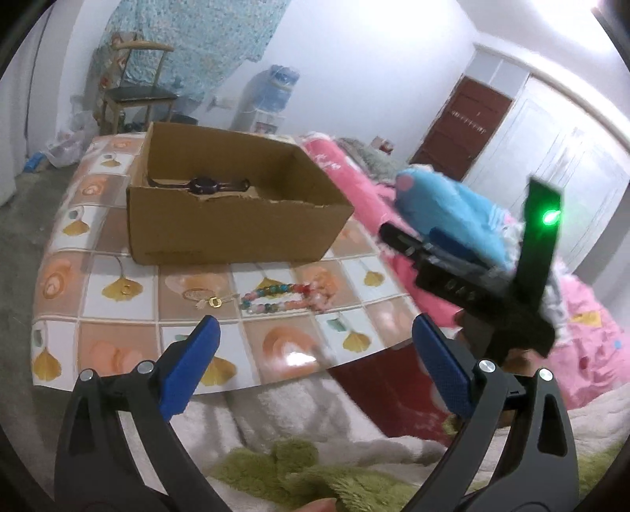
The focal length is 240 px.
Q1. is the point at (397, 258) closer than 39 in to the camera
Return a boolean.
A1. True

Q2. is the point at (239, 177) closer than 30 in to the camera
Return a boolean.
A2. True

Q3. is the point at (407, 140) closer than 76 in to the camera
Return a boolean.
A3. False

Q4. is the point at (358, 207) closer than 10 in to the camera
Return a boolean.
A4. False

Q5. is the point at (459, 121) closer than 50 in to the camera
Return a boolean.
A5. False

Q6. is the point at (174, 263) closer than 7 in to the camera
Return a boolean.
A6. False

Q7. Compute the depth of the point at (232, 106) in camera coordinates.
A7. 64.8 in

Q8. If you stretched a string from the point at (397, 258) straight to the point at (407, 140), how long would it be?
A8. 108.7 in

